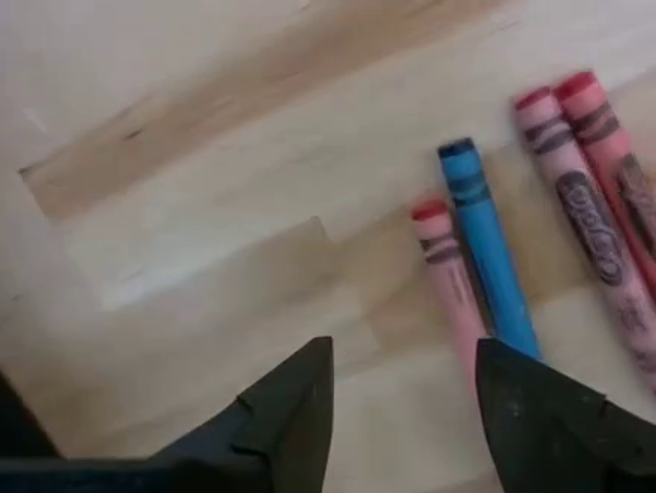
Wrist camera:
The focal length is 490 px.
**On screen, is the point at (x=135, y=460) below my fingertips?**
Yes.

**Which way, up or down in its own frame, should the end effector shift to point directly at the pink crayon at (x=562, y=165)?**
You'd move up.

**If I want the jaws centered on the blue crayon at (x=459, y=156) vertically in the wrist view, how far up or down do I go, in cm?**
Jog 4.3 centimeters up.

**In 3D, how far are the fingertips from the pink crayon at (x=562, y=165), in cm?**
5.5 centimeters away.

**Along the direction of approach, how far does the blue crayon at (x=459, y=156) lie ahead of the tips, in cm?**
I'd say 1.3 centimeters.

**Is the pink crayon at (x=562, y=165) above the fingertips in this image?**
Yes.

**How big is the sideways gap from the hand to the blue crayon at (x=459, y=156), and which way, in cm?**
Best guess: 1.1 centimeters right.

